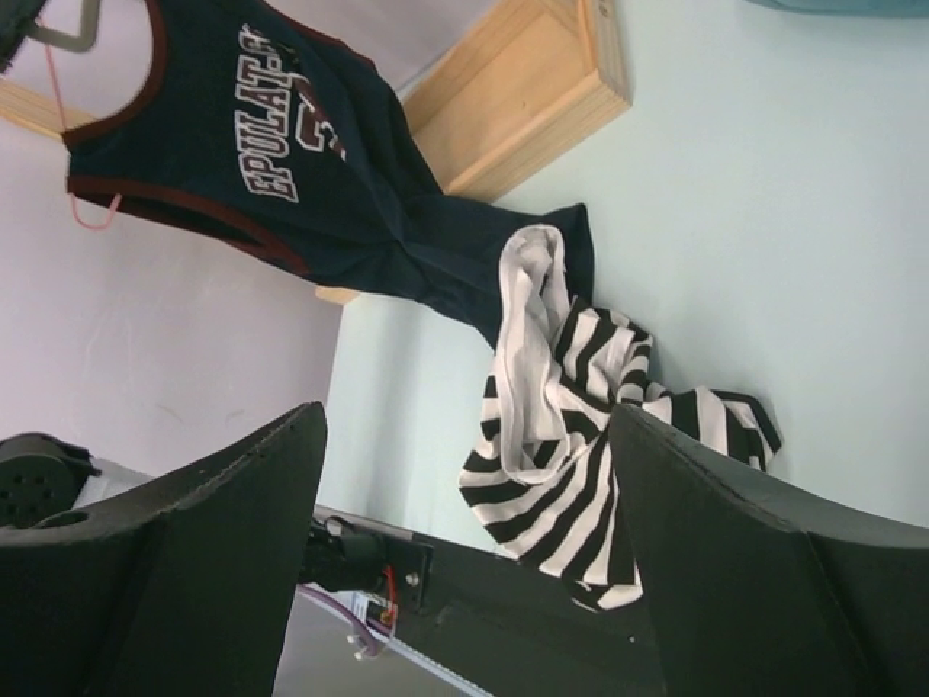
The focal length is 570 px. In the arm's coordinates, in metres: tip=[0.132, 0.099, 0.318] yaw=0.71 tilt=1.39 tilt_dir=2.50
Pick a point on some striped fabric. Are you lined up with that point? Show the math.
Striped fabric: at (537, 479)
Where the gripper would land if it went straight down: (880, 509)
Error right in the picture ≈ -0.238 m
Error up in the picture ≈ 0.049 m
Picture right, in the arm's axes = (cos(yaw), sin(yaw)) = (cos(0.71), sin(0.71)) = (0.758, 0.652)
Picture up, in the arm's axes = (-sin(yaw), cos(yaw)) = (-0.652, 0.758)
Move = error right × picture right + error up × picture up = -0.238 × (0.758, 0.652) + 0.049 × (-0.652, 0.758) = (-0.212, -0.118) m
New position = tip + move = (0.132, 0.099) + (-0.212, -0.118) = (-0.080, -0.019) m
Length of the move = √((-0.212)² + (-0.118)²) = 0.243 m
Lined up (within 0.02 m)? 0.243 ≥ 0.02, so no
